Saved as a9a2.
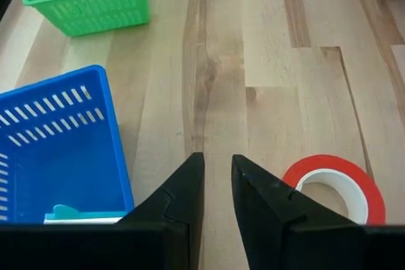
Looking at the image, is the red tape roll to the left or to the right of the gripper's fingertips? right
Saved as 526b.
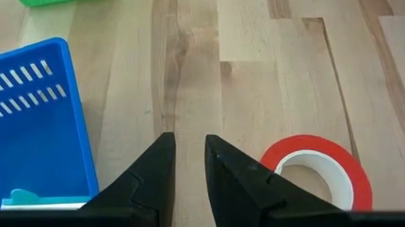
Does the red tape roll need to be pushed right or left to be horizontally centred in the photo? left
